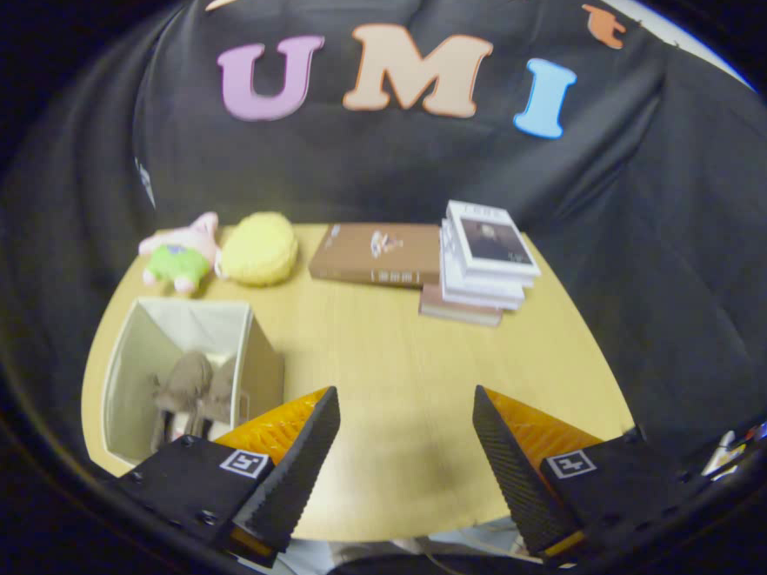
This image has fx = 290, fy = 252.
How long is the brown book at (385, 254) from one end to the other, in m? approx. 0.262 m
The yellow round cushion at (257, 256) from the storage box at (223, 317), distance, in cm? approx. 21.1 cm
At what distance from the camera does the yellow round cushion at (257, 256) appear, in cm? approx. 47.1 cm
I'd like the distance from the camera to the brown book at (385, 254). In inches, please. approx. 22.6 in
